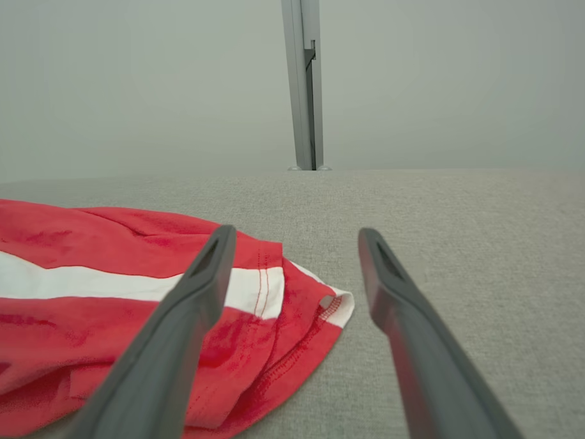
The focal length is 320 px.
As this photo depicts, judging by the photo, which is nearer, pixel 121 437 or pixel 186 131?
pixel 121 437

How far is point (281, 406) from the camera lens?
16.4cm

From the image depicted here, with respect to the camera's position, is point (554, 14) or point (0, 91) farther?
point (0, 91)

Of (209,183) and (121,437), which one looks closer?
(121,437)

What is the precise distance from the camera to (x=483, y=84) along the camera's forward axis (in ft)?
1.872

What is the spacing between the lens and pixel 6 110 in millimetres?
785

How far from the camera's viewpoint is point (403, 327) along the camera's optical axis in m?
0.072

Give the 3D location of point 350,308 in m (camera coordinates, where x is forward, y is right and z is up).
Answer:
(0.205, 0.038, -0.058)

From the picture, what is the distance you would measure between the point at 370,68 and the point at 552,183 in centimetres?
38.6

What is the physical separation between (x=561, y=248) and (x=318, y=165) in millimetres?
531

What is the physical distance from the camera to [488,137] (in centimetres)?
61.9

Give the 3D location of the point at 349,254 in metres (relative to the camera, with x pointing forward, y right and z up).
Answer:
(0.256, 0.046, -0.028)

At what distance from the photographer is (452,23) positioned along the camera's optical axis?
53.1cm

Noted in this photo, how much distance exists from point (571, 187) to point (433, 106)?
0.343 metres

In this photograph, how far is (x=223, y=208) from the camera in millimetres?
340

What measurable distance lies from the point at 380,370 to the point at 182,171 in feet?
2.375

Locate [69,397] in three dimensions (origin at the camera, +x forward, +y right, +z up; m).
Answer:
(0.156, -0.113, -0.091)

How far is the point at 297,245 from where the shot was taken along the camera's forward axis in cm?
27.0

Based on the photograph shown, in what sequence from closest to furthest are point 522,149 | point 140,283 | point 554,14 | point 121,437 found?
1. point 121,437
2. point 140,283
3. point 554,14
4. point 522,149

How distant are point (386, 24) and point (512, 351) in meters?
0.572

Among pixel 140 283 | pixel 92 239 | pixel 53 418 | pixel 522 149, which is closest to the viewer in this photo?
pixel 53 418

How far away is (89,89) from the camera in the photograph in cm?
71.7

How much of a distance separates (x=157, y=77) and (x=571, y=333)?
775 mm
